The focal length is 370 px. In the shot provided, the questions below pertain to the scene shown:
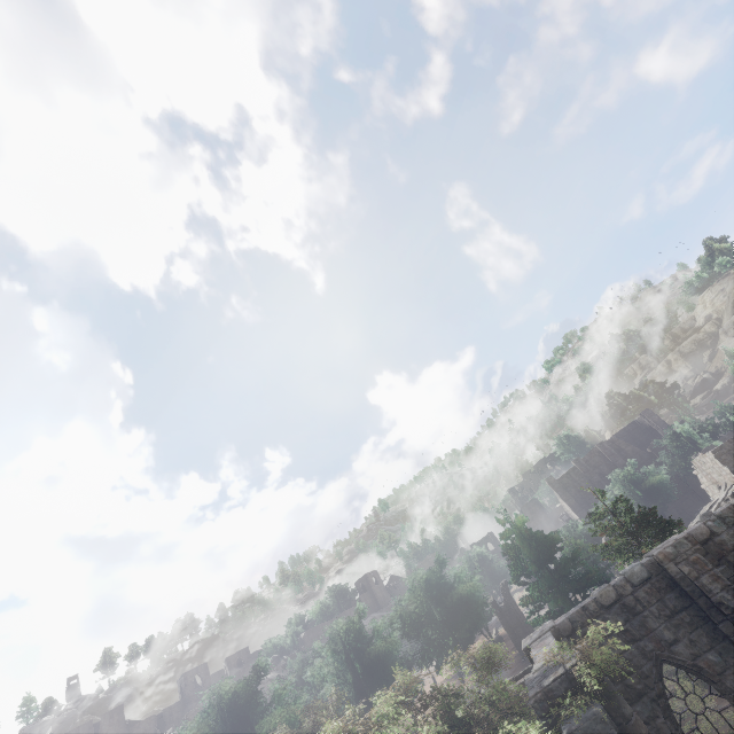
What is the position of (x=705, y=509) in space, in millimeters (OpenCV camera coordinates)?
(29334, 12359, 31766)

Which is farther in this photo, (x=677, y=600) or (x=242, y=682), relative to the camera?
(x=242, y=682)

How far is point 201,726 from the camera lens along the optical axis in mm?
27297

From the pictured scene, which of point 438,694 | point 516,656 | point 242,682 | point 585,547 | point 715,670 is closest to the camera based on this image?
point 438,694

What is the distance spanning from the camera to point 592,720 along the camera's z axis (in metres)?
6.48

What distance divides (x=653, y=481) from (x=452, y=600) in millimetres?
28368

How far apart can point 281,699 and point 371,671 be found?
10.3m

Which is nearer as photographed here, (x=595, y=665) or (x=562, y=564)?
(x=595, y=665)

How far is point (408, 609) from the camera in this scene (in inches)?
1574

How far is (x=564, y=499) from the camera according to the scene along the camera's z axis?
180 feet

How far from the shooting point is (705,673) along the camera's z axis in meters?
10.1

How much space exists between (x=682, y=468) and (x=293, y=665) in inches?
2188

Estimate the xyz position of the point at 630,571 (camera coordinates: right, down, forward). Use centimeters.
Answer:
(825, 642, 1151)

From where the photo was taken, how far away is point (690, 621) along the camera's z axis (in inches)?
418

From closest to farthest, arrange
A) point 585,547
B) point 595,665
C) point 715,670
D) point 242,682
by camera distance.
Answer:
point 595,665
point 715,670
point 242,682
point 585,547

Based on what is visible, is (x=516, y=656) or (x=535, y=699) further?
(x=516, y=656)

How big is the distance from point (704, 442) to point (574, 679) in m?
50.3

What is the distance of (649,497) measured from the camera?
4475 cm

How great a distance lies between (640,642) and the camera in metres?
10.8

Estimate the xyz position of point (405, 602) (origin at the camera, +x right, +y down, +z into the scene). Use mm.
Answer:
(4227, 25928, 40375)

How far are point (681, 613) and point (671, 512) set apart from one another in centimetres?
5237

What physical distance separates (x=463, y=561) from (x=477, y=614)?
30.2 m

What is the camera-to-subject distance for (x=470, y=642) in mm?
37406
